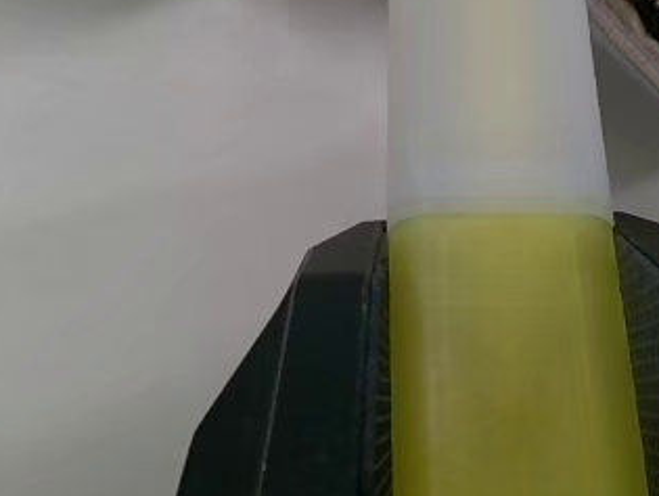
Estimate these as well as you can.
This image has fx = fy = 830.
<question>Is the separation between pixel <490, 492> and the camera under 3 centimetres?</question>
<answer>No</answer>
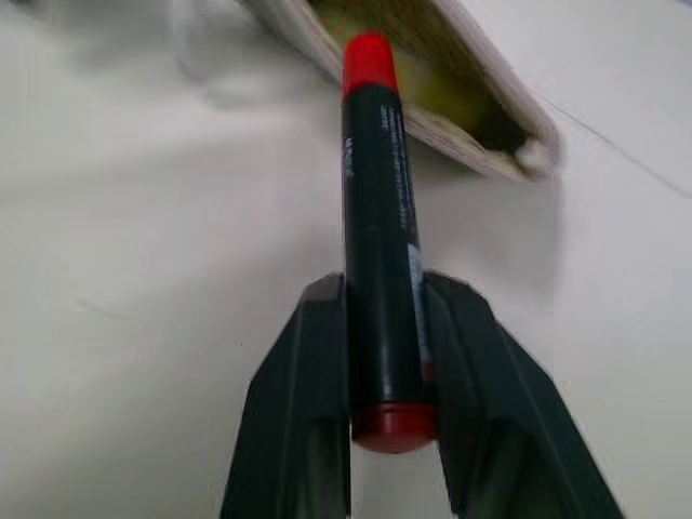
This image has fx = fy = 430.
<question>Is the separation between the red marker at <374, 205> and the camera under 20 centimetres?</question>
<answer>Yes</answer>
